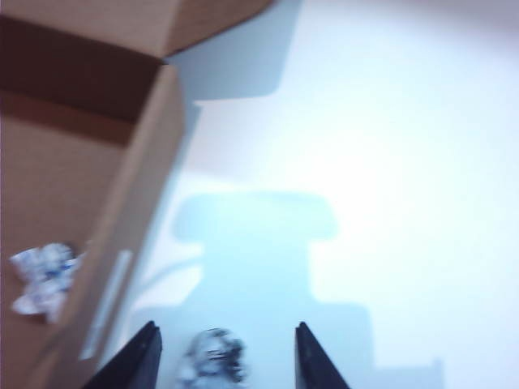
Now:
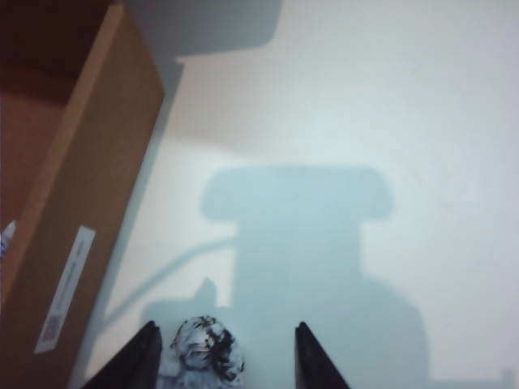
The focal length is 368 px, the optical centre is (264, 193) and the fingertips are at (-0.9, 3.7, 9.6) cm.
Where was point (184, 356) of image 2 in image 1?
[200, 363]
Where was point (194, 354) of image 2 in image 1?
[209, 360]
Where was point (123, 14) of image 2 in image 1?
[175, 74]
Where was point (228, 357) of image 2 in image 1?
[238, 362]
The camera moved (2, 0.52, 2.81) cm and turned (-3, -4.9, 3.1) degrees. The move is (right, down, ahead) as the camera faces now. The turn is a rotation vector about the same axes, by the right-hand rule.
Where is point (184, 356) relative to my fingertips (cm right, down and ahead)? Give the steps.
Match in image 1: (200, 363)
Lens distortion: small
With the camera's turn undone = (200, 363) rotated by (3, 4.9, -3.1) degrees = (242, 341)
Disparity in x = 242 - 184 = 58 px
Pixels from centre = 242 - 264 = -22 px
Depth = (focal length × move right - pixels from centre × move ahead) / disparity = (368 × 2 - (-22) × 2.81) / 58 = (736 - (-61.82)) / 58 = 797.82 / 58 = 13.8 cm
Right of the camera = (x - centre x) × depth / focal length = (184 - 264) × 13.8 / 368 = -3.0 cm
Down from the camera = (y - centre y) × depth / focal length = (356 - 193) × 13.8 / 368 = 6.1 cm
Offset = (right, down, depth) - fingertips = (-3.0, 6.1, 13.8) - (-0.9, 3.7, 9.6) = (-2.1, 2.4, 4.2) cm
Between the fingers? no
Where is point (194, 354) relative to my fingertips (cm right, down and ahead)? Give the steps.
Match in image 1: (209, 360)
Lens distortion: small
With the camera's turn undone = (209, 360) rotated by (3, 4.9, -3.1) degrees = (250, 338)
Disparity in x = 250 - 194 = 56 px
Pixels from centre = 250 - 264 = -14 px
Depth = (focal length × move right - pixels from centre × move ahead) / disparity = (368 × 2 - (-14) × 2.81) / 56 = (736 - (-39.34)) / 56 = 775.34 / 56 = 13.8 cm
Right of the camera = (x - centre x) × depth / focal length = (194 - 264) × 13.8 / 368 = -2.6 cm
Down from the camera = (y - centre y) × depth / focal length = (354 - 193) × 13.8 / 368 = 6.0 cm
Offset = (right, down, depth) - fingertips = (-2.6, 6.0, 13.8) - (-0.9, 3.7, 9.6) = (-1.7, 2.3, 4.2) cm
Between the fingers? no
